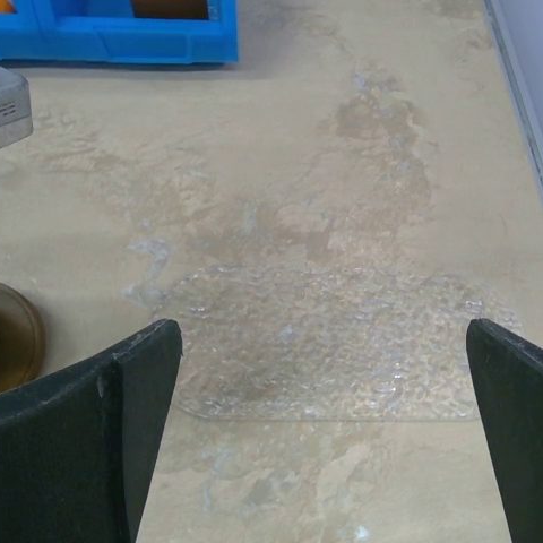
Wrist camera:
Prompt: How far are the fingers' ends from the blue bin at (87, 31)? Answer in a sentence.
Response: From the fingertips, the distance to the blue bin comes to 36.9 centimeters.

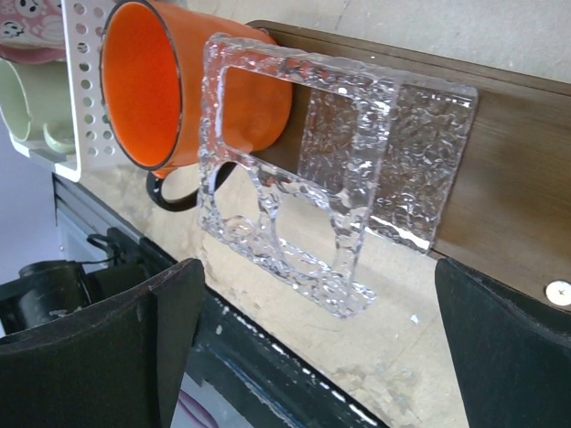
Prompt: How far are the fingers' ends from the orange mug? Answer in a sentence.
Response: From the fingertips, the distance to the orange mug comes to 18.9 centimeters.

